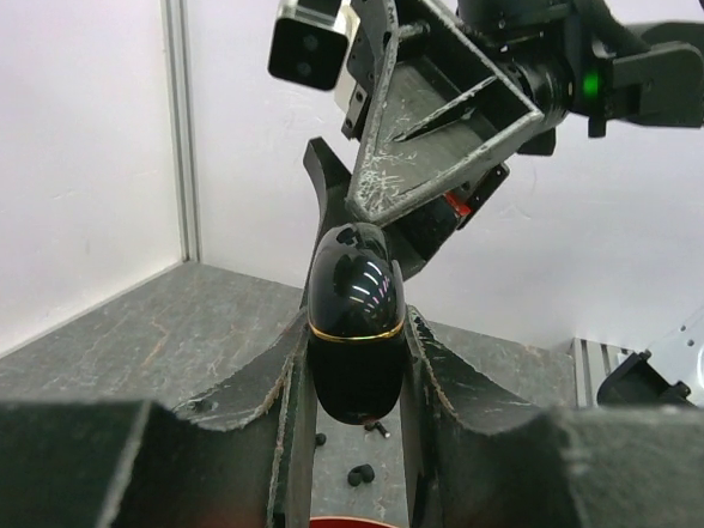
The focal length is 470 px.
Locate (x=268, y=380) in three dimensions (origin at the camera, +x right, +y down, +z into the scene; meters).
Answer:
(-0.016, 0.022, 0.090)

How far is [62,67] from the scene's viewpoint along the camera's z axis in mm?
642

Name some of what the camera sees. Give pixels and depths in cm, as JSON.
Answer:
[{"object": "charging case", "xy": [357, 319], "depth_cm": 11.6}]

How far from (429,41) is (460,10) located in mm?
94

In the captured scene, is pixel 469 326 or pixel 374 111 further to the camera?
pixel 469 326

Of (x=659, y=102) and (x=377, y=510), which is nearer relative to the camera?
(x=659, y=102)

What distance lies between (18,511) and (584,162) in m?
0.718

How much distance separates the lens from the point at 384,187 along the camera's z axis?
6.03 inches

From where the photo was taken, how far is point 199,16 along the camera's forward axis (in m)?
0.774

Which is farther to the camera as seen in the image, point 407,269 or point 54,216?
point 54,216

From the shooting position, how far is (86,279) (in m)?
0.749

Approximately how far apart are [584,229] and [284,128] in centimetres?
50.2

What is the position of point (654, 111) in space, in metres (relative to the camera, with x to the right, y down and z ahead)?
(0.170, -0.085, 0.255)

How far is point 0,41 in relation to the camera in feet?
1.868

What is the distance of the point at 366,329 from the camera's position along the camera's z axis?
0.115 m

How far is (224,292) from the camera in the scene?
81.0 centimetres

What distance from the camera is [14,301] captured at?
651mm

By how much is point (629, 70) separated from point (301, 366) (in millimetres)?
247
